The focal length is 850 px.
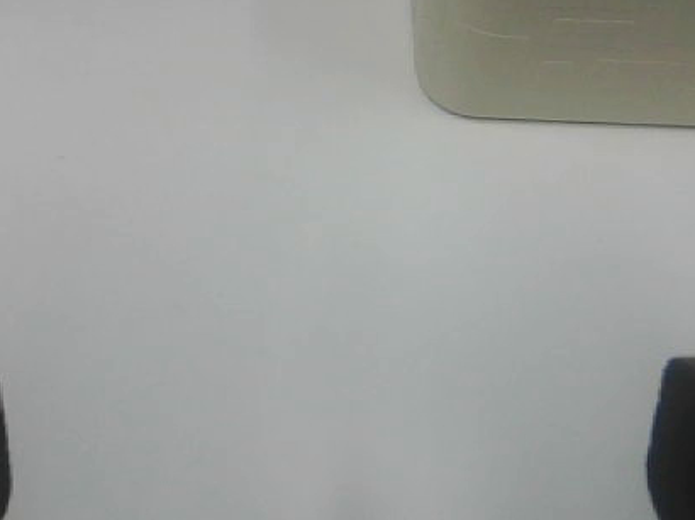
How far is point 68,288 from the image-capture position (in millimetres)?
370

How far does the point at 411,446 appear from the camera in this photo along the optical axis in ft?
1.132

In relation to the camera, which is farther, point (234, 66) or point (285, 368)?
point (234, 66)

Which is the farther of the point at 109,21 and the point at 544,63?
the point at 109,21

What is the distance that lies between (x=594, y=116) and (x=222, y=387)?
0.230 meters

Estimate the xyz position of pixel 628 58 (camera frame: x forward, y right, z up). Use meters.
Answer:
(0.391, 0.129, 0.093)

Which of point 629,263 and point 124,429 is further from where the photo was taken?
point 629,263

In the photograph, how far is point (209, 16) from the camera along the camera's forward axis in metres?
0.462

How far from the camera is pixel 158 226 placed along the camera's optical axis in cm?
39.0

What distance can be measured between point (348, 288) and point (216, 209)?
7.4cm

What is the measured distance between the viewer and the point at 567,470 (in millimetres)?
345

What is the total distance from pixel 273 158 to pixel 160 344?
0.363 feet

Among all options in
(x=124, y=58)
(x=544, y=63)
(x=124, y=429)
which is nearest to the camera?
(x=124, y=429)

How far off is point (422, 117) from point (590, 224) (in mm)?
99

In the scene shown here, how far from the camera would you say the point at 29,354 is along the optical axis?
1.158 ft

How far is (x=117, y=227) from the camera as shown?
388mm

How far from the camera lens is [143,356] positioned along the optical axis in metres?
0.356

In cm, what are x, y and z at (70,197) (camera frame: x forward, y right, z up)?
(39.4, -13.0, 2.9)

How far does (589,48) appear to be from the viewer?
38.4cm

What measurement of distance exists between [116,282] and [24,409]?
6.5 cm

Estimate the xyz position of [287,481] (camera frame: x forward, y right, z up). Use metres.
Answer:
(0.334, -0.023, -0.086)

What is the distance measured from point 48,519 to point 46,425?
0.036 metres

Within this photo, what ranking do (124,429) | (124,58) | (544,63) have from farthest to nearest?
(124,58) → (544,63) → (124,429)
